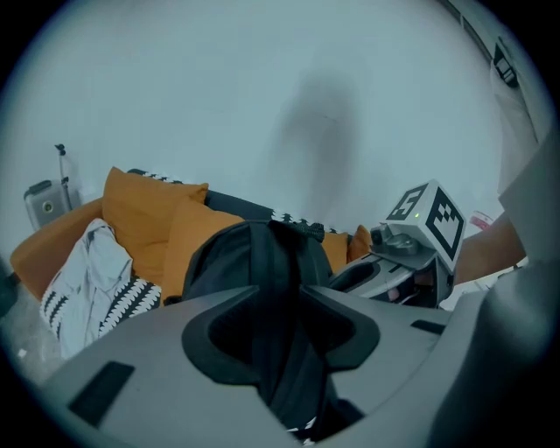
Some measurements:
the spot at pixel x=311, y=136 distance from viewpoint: 41.2 centimeters.
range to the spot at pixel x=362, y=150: 41.8 centimeters.
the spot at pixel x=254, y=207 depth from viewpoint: 50.0 centimeters.
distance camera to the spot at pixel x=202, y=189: 37.7 centimeters.
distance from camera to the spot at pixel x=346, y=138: 40.7 centimeters.
